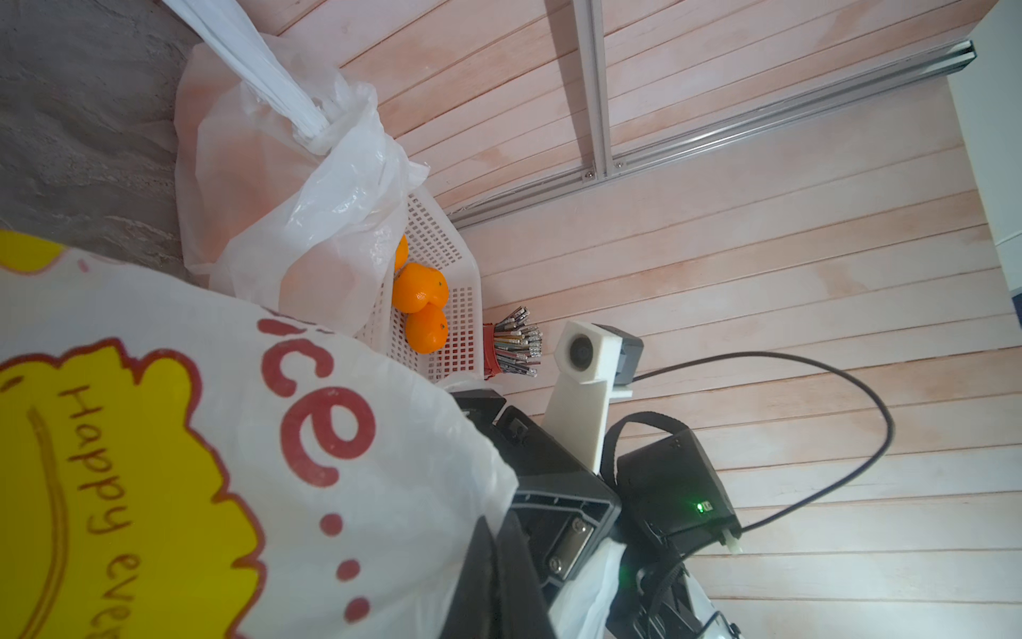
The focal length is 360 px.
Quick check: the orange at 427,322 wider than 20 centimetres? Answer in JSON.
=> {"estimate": false}
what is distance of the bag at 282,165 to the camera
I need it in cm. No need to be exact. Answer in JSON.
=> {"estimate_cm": 26}
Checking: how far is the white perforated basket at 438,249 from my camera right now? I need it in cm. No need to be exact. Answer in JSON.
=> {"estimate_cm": 61}
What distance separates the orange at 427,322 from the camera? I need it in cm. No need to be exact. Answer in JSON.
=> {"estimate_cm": 56}
